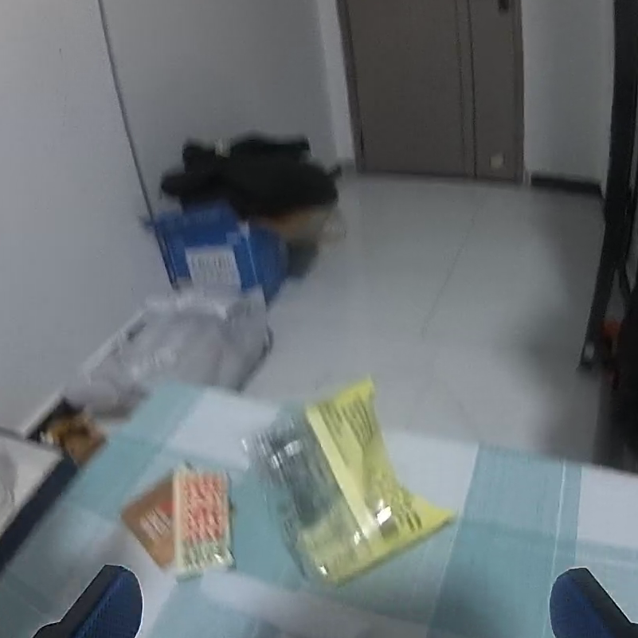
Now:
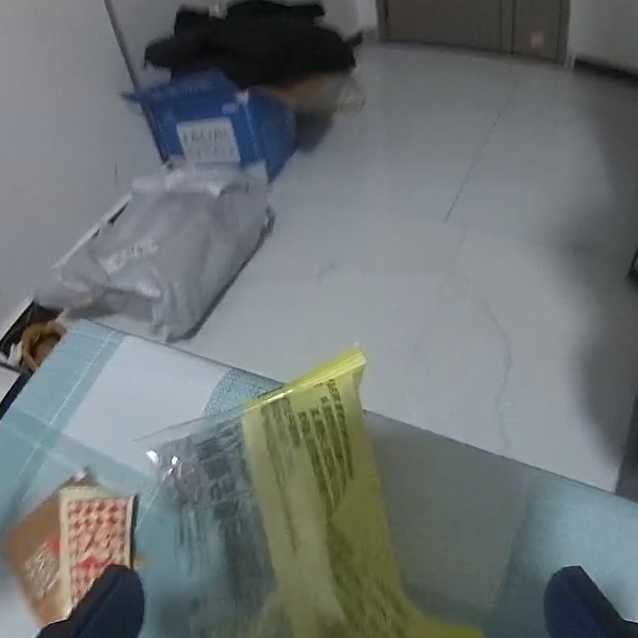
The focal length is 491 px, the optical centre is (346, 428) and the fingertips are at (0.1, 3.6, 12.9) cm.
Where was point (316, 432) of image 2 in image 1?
[351, 415]
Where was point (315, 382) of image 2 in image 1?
[347, 393]
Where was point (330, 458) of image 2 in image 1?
[361, 426]
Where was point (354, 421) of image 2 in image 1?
[371, 412]
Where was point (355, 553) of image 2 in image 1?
[378, 472]
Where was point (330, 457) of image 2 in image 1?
[361, 426]
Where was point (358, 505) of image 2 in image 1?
[378, 448]
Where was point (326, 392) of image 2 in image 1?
[355, 397]
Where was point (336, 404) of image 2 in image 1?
[361, 403]
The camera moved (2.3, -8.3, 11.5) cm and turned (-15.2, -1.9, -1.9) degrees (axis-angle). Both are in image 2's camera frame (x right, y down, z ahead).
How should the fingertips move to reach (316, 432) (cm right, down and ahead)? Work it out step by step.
Same point in image 1: (351, 415)
Lens distortion: small
With the camera's turn undone = (351, 415) rotated by (15.2, 1.9, 1.9) degrees = (371, 281)
Disparity in y = 281 - 432 = -151 px
Pixels from centre = 281 - 428 = -147 px
Depth = (focal length × move down - pixels from centre × move ahead) / disparity = (491 × (-8.3) - (-147) × 11.5) / (-151) = (-4075.3 - (-1690.5)) / (-151) = -2384.8 / (-151) = 15.8 cm
Right of the camera = (x - centre x) × depth / focal length = (316 - 346) × 15.8 / 491 = -1.0 cm
Down from the camera = (y - centre y) × depth / focal length = (432 - 428) × 15.8 / 491 = 0.1 cm
From the fingertips = (right, down, depth) - fingertips = (-1.0, 0.1, 15.8) - (0.1, 3.6, 12.9) = (-1.1, -3.5, 2.9) cm
Between the fingers? no
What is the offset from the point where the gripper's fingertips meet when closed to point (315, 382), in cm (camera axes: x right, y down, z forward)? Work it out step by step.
Same point in image 1: (347, 393)
Lens distortion: small
With the camera's turn undone = (347, 393) rotated by (15.2, 1.9, 1.9) degrees = (367, 257)
Disparity in y = 257 - 382 = -125 px
Pixels from centre = 257 - 428 = -171 px
Depth = (focal length × move down - pixels from centre × move ahead) / disparity = (491 × (-8.3) - (-171) × 11.5) / (-125) = (-4075.3 - (-1966.5)) / (-125) = -2108.8 / (-125) = 16.9 cm
Right of the camera = (x - centre x) × depth / focal length = (315 - 346) × 16.9 / 491 = -1.1 cm
Down from the camera = (y - centre y) × depth / focal length = (382 - 428) × 16.9 / 491 = -1.6 cm
From the fingertips = (right, down, depth) - fingertips = (-1.1, -1.6, 16.9) - (0.1, 3.6, 12.9) = (-1.2, -5.2, 4.0) cm
Between the fingers? no
